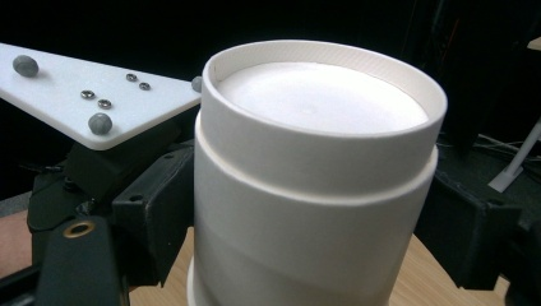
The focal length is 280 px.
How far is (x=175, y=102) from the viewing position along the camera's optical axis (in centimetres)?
11.9

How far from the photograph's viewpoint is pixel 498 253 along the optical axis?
0.227 feet

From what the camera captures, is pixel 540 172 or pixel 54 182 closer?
pixel 54 182

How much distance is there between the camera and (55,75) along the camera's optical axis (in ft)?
0.341

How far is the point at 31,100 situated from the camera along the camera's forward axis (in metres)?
0.092

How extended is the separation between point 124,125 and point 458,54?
6.971ft

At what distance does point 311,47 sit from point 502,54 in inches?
65.85

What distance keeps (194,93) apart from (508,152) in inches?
87.48

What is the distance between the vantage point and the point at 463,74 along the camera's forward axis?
163.2 centimetres

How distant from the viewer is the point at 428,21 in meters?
1.779

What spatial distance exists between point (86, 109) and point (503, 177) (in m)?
1.951

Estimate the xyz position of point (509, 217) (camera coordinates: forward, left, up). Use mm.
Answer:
(66, -57, -15)

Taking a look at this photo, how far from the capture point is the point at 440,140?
185.9cm

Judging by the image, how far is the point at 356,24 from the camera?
155.7cm

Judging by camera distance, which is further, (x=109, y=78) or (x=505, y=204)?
(x=109, y=78)

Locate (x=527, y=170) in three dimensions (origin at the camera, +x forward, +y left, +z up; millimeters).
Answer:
(1603, -1499, -102)

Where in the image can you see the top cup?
(319, 172)

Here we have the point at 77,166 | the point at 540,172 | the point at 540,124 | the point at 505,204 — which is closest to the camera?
the point at 505,204
